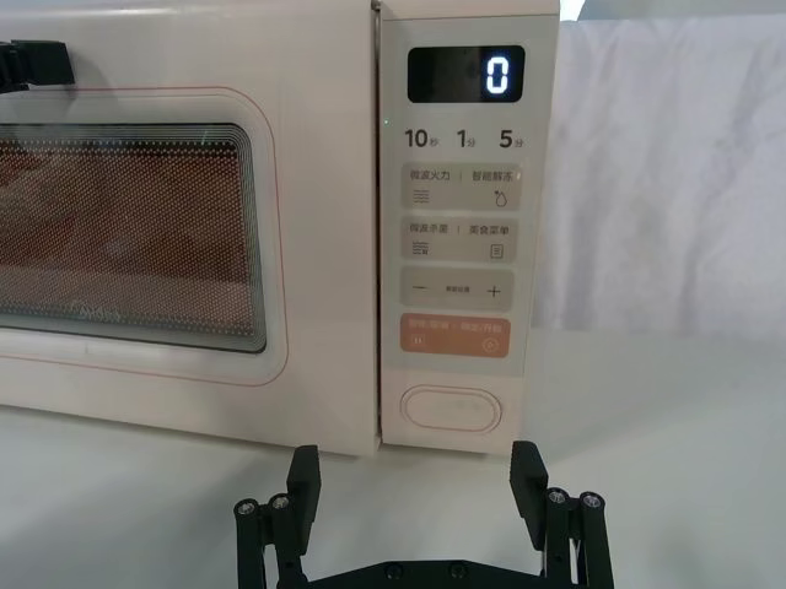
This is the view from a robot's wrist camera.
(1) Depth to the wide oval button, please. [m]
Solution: 0.278
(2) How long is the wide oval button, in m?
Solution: 0.057
